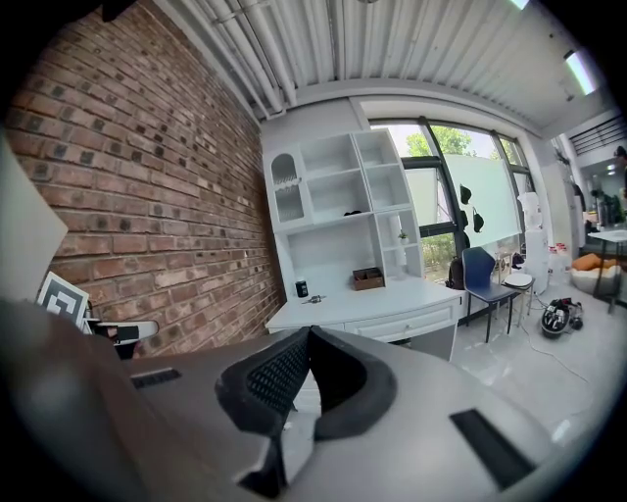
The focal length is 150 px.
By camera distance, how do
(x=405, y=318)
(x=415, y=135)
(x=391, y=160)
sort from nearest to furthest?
1. (x=405, y=318)
2. (x=391, y=160)
3. (x=415, y=135)

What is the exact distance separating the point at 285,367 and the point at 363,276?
105.8 cm

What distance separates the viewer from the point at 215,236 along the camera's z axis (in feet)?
2.014

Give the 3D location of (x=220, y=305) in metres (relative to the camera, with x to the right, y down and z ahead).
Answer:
(-0.411, 0.234, 0.575)

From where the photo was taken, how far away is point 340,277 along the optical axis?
3.892 ft

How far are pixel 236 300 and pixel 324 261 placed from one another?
80.4cm

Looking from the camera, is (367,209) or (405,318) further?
(367,209)

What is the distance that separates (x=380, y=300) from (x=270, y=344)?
78.9 centimetres

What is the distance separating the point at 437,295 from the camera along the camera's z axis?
59.3 centimetres

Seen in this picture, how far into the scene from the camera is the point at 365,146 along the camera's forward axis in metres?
1.046

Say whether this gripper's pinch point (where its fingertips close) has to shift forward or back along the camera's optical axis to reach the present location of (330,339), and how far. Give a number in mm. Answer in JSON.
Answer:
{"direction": "back", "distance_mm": 19}

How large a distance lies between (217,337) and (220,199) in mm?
660

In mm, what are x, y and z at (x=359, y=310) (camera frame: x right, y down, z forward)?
(223, 282, 682)

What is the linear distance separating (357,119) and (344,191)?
872 millimetres

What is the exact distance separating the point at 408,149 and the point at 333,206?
1.382 m

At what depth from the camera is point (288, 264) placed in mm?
1157

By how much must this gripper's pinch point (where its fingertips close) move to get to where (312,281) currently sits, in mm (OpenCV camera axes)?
(-6, 193, 1125)

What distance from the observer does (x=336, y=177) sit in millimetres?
987

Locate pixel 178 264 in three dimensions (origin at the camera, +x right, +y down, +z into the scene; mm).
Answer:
(-471, 40, 412)

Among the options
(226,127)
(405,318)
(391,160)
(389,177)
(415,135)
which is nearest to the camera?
(405,318)

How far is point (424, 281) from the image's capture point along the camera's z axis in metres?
0.806

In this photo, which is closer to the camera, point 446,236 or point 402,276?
point 402,276

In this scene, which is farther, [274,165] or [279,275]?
[279,275]

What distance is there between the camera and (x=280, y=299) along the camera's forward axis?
1211mm

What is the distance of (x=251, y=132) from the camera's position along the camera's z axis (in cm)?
106.8

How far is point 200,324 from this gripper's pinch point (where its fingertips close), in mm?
579

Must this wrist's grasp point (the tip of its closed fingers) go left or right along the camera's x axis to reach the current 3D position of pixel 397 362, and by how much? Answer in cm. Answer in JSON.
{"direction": "right", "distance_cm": 4.9}
